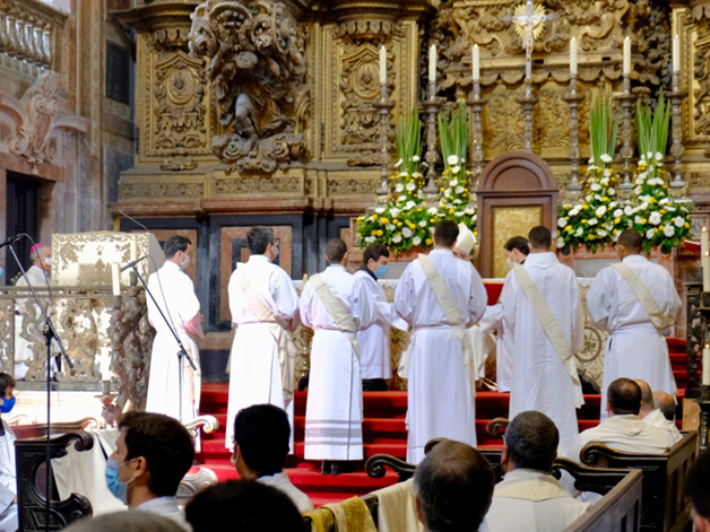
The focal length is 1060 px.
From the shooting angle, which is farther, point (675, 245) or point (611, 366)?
point (675, 245)

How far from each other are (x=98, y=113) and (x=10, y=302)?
14.6ft

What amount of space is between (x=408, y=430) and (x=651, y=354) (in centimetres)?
189

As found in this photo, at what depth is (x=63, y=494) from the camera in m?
6.47

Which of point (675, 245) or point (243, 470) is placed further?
point (675, 245)

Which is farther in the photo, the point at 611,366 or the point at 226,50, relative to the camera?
the point at 226,50

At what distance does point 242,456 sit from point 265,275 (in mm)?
4557

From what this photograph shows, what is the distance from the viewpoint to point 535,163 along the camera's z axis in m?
10.7

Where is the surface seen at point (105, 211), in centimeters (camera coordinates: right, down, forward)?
(-307, -67, 1305)

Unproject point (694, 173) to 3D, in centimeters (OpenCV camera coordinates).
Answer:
(386, -105, 1194)

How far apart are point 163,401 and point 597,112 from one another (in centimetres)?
604

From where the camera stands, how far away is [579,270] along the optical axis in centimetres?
1064

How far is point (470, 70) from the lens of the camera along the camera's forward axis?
1270cm

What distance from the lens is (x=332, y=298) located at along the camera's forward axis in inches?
325

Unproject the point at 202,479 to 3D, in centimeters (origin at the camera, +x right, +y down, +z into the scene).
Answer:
(-109, 153, 757)

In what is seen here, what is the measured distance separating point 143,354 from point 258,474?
5.25 meters

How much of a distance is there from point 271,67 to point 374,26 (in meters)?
1.51

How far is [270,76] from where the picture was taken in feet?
40.5

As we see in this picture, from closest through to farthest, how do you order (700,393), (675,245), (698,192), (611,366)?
1. (700,393)
2. (611,366)
3. (675,245)
4. (698,192)

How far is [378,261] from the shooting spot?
968 centimetres

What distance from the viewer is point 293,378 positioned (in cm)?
859

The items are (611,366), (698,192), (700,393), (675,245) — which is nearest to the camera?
(700,393)

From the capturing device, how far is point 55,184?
12.3m
